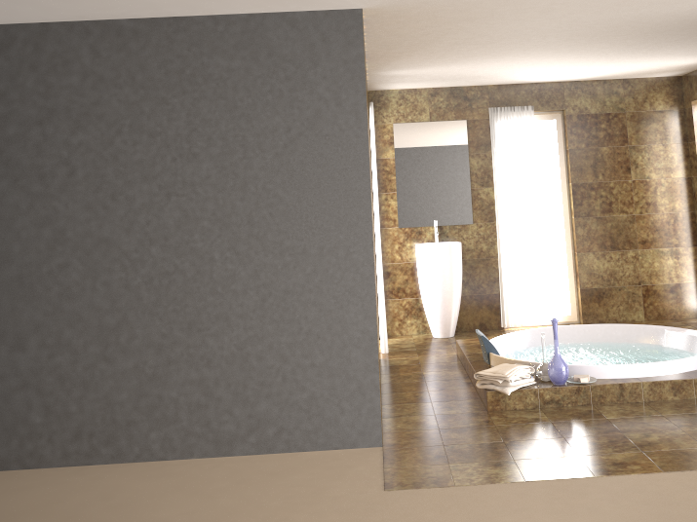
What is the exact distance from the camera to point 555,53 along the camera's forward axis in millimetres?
6752

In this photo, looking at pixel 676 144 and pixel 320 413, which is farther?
pixel 676 144

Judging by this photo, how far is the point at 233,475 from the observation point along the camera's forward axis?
470cm

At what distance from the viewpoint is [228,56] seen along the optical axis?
4889 millimetres

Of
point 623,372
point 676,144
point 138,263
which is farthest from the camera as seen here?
point 676,144

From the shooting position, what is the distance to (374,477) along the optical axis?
14.8ft

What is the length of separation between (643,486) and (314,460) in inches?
67.5

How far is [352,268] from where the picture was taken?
4953 millimetres

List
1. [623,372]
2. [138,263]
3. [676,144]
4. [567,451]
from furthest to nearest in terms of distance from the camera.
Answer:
[676,144], [623,372], [138,263], [567,451]

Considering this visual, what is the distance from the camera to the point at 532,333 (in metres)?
7.32

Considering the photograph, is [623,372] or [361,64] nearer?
[361,64]

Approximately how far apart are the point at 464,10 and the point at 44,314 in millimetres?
3012

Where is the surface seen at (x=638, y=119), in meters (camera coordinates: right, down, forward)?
(3.05, -1.45, 8.59)

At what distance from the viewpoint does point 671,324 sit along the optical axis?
842cm

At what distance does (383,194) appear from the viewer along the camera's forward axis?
8724 mm

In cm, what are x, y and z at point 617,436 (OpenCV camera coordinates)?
(149, 95, 488)

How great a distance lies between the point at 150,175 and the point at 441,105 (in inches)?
173

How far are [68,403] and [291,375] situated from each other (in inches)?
48.7

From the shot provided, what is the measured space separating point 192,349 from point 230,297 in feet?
1.14

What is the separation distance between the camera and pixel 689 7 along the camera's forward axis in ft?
16.9

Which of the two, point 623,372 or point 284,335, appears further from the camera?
point 623,372

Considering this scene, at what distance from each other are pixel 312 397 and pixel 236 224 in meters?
1.06

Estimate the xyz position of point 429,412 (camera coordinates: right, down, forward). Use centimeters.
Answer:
(52, 94, 569)
